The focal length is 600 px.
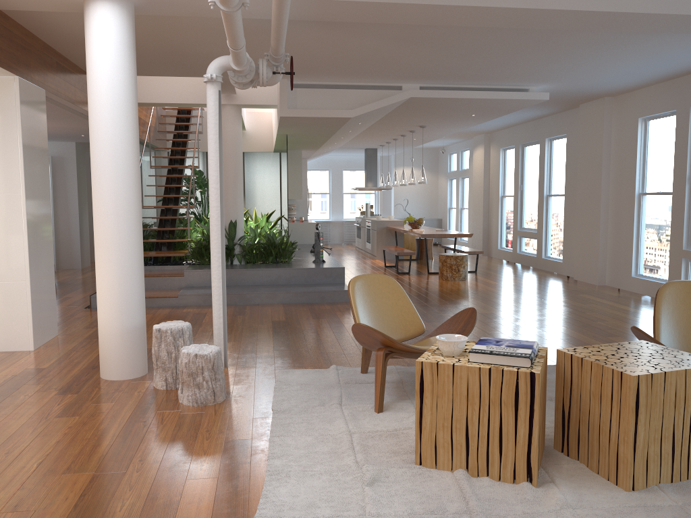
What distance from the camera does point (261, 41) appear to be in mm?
5463

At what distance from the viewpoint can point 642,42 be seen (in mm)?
5564

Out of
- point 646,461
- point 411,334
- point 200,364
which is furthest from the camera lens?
point 411,334

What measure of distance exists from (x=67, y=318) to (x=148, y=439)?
387cm

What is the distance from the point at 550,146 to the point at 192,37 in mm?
7258

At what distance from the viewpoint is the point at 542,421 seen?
282 centimetres

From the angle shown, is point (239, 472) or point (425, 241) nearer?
point (239, 472)

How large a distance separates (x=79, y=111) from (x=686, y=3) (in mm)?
6017

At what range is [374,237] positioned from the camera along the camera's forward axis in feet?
42.1

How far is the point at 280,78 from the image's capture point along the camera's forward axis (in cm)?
494

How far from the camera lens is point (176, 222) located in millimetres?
9276

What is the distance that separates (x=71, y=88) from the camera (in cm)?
620

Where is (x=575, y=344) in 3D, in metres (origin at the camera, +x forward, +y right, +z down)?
(5.22, 2.01, 0.74)

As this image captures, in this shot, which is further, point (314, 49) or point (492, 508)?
point (314, 49)

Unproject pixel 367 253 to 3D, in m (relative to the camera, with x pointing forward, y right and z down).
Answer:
(13.88, 0.51, -0.12)

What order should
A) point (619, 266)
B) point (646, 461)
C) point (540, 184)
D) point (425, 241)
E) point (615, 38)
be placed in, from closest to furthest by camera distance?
point (646, 461) → point (615, 38) → point (619, 266) → point (425, 241) → point (540, 184)

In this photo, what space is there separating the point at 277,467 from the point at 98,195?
2.37 meters

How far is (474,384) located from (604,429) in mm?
620

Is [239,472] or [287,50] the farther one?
[287,50]

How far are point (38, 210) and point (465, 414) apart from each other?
167 inches

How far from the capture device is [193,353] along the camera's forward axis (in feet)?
12.1

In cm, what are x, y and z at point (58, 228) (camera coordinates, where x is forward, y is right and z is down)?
(1111, -533, -56)

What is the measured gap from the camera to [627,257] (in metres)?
8.26
